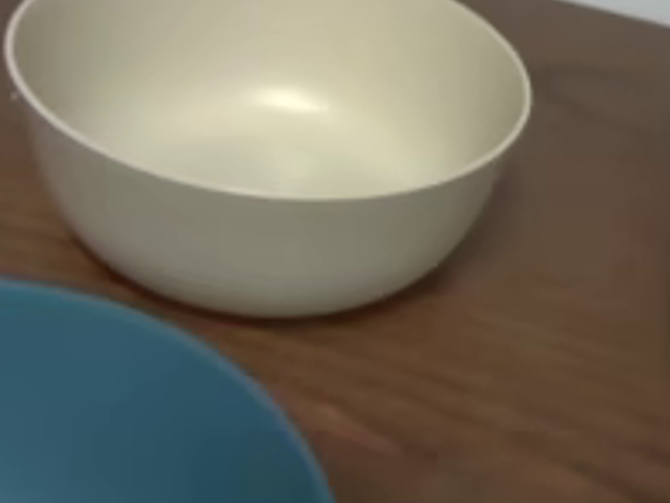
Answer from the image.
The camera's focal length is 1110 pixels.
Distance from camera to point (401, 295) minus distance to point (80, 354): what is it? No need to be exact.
about 96 millimetres

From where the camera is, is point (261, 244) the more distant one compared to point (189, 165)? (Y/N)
N

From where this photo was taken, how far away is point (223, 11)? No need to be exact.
about 438 millimetres

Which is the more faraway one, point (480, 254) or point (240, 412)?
point (480, 254)

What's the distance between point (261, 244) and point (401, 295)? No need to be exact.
about 71 millimetres

